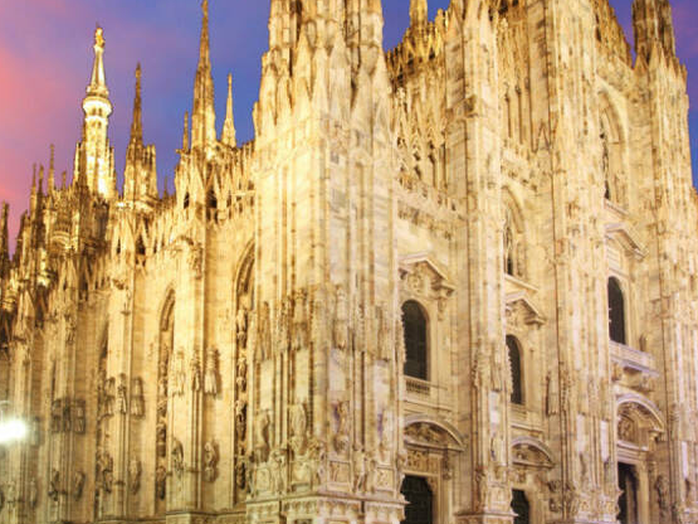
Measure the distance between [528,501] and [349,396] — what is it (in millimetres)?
11112

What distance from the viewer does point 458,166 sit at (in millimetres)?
37688

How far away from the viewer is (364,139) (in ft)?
108

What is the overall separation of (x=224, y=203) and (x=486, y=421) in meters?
12.3

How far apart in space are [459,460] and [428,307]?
5076mm

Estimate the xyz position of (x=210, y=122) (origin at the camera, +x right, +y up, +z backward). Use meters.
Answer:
(-5.50, 5.53, -41.85)

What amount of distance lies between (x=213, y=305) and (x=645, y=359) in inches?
713

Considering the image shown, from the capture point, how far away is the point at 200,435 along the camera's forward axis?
124 feet

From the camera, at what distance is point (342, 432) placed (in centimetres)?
3024

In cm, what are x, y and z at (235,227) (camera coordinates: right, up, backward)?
(-411, 126, -3840)

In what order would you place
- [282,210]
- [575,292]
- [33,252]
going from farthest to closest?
1. [33,252]
2. [575,292]
3. [282,210]

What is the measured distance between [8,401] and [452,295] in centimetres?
2805

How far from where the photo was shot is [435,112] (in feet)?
128

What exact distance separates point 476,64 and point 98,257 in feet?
69.2

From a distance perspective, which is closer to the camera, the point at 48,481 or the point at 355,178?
the point at 355,178

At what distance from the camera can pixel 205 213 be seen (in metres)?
39.0

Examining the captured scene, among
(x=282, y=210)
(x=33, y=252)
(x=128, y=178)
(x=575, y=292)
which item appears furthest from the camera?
(x=33, y=252)

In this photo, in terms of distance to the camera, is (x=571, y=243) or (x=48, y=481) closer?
(x=571, y=243)

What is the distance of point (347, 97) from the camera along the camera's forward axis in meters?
32.9

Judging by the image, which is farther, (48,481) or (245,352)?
(48,481)

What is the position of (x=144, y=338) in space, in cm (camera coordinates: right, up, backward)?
(-837, -310, -4314)

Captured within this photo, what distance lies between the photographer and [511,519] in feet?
115

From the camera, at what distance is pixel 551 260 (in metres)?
40.2
